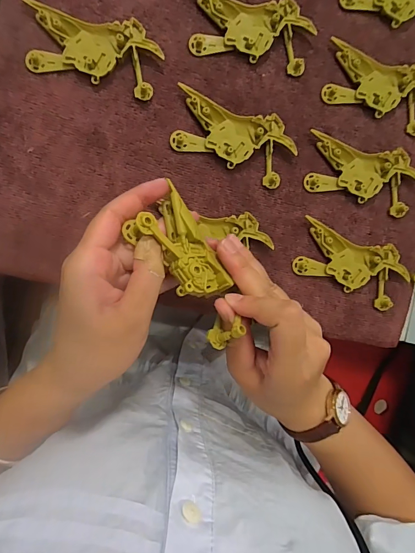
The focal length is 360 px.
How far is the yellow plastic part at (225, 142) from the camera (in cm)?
29.7
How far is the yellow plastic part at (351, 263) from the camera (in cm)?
31.7
